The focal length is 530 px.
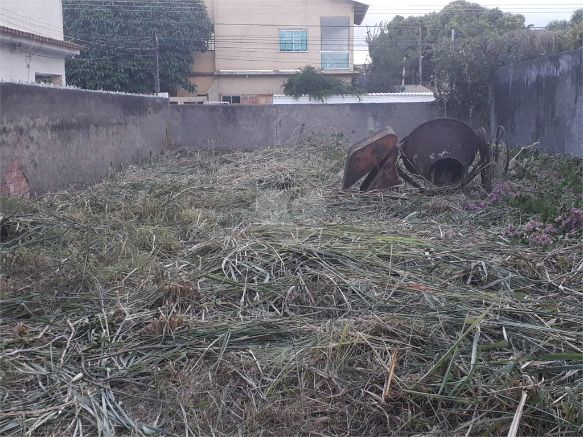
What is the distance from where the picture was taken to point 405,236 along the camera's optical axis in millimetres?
4609

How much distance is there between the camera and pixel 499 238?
4.75 m

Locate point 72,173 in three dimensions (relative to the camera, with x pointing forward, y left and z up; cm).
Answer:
(764, 315, 65)

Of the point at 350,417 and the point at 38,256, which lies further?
the point at 38,256

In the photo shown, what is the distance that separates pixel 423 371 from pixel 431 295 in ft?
2.74

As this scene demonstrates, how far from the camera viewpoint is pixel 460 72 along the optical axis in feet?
44.3

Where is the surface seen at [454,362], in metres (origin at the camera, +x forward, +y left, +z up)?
(2.64, -0.81, -0.72)

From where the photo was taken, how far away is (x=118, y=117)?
31.9 feet

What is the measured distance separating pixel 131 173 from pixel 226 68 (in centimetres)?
1932

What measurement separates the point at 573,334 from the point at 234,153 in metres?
9.80

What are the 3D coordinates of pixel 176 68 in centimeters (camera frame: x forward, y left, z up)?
(2542, 552, 718)

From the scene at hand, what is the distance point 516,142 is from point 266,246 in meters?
8.93

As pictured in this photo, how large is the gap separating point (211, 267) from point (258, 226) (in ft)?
3.33

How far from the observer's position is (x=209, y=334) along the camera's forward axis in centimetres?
304

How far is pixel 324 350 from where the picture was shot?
2807 mm

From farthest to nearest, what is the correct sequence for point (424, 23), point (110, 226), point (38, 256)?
point (424, 23), point (110, 226), point (38, 256)

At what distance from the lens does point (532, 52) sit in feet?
40.9

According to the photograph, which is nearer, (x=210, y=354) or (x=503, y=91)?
(x=210, y=354)

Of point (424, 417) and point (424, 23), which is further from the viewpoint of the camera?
point (424, 23)

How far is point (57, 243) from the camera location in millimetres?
4594

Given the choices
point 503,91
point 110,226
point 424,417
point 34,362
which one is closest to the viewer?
point 424,417

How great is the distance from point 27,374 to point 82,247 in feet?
6.16

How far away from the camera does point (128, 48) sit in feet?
82.2
